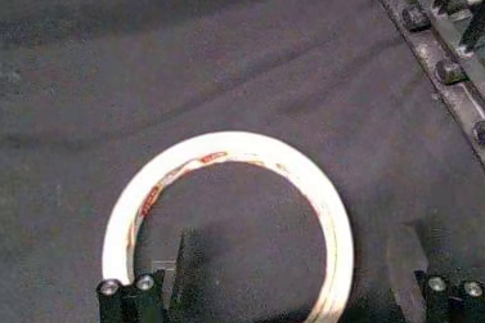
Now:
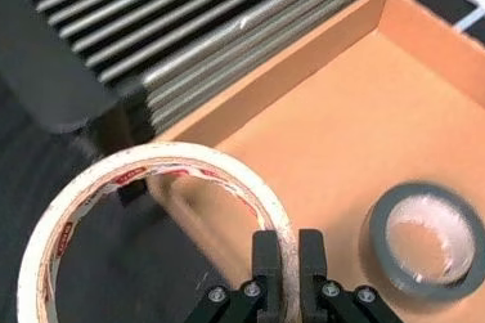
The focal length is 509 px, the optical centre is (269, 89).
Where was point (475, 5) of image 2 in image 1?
out of view
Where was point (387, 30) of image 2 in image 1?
out of view
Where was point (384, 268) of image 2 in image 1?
out of view
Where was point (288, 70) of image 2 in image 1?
out of view
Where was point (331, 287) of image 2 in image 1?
on the gripper
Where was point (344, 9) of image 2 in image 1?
out of view
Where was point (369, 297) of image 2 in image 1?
on the gripper
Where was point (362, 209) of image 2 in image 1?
out of view
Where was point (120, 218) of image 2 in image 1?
out of view
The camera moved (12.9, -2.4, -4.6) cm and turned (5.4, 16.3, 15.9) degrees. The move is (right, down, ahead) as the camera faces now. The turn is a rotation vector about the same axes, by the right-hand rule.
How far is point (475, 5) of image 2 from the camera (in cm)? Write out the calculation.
In image 1: out of view, so can't triangulate
Depth by eye ≈ 38.2 cm
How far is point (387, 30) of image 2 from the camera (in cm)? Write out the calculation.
In image 1: out of view, so can't triangulate
Depth by eye ≈ 35.5 cm
